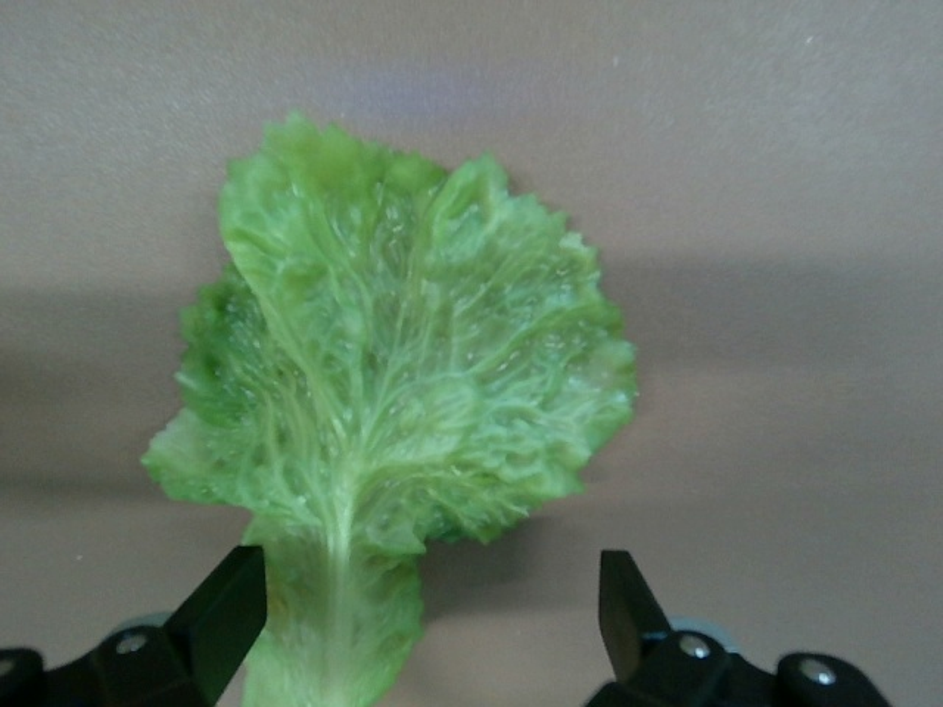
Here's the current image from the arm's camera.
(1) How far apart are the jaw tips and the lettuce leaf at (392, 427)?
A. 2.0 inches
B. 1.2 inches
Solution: A.
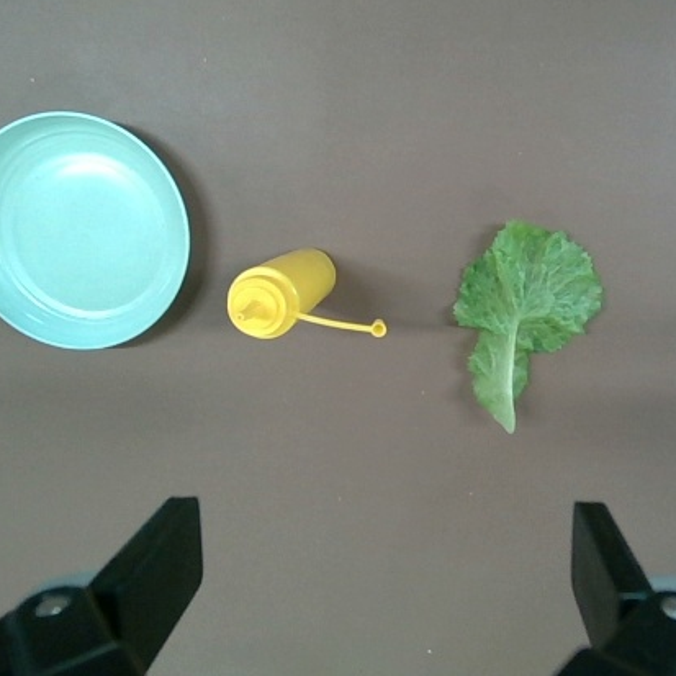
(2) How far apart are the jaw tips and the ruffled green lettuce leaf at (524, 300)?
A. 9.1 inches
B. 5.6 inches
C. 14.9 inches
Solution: C.
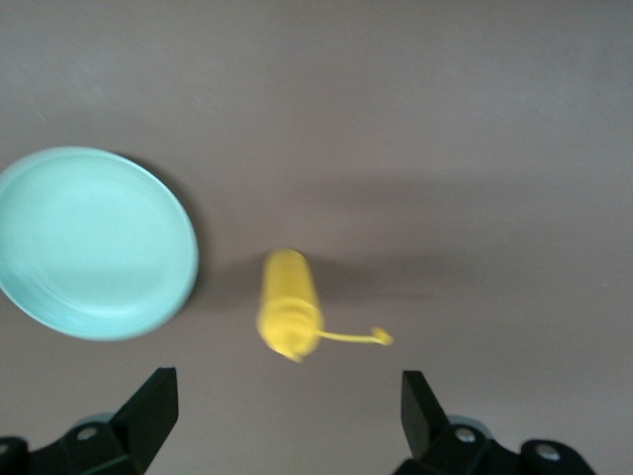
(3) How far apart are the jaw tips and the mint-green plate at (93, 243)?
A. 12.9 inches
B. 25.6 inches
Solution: A.
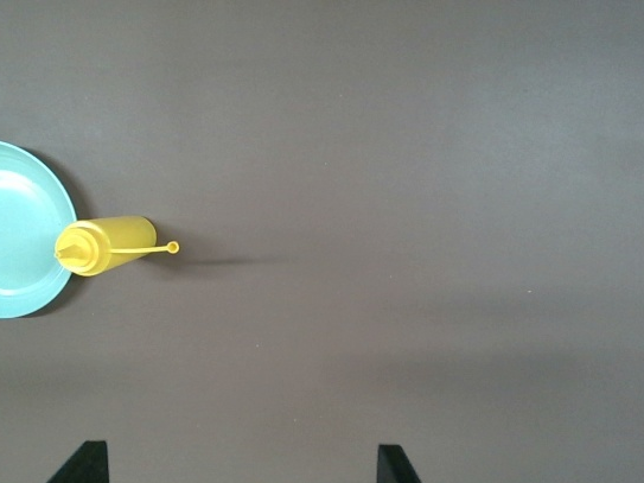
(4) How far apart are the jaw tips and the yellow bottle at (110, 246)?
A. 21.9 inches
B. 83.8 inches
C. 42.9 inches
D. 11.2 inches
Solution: D.
